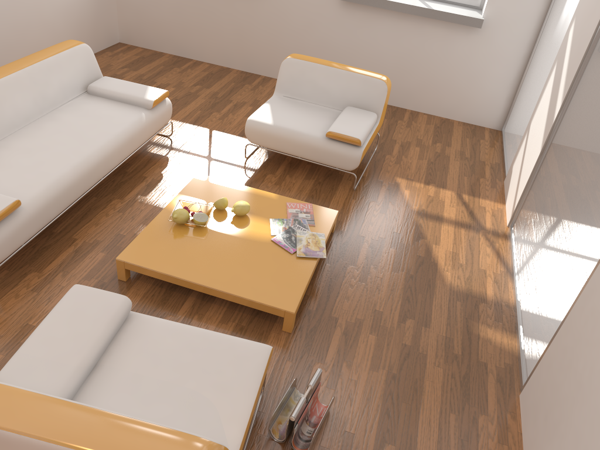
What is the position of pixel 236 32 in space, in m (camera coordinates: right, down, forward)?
(-0.67, -2.02, 5.45)

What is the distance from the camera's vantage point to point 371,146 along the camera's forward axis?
180 inches

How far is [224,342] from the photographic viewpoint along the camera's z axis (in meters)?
2.13

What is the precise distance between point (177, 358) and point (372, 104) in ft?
9.06

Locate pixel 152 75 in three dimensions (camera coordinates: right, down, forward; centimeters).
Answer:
(-149, -151, 524)

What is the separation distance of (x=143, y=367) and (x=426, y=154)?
332 centimetres

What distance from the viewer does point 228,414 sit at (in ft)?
6.12

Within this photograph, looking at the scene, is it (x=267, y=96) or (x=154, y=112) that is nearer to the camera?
(x=154, y=112)

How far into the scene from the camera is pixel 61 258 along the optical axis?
292 centimetres

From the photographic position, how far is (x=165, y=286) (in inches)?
112

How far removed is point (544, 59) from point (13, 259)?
161 inches

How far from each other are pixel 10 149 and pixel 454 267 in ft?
9.22

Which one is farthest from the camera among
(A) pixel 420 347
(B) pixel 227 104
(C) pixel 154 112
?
(B) pixel 227 104

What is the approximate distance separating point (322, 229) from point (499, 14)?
9.61ft

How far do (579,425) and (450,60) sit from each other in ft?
12.9

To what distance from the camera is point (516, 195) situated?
148 inches

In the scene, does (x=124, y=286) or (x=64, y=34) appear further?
(x=64, y=34)

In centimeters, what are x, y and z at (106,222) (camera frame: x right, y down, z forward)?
(-120, -1, 323)

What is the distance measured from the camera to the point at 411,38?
5.00 meters

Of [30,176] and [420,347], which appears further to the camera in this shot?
[30,176]

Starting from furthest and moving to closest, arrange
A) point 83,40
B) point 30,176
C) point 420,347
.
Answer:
point 83,40 → point 30,176 → point 420,347

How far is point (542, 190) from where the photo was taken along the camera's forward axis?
3.22 metres

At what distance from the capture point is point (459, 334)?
283cm
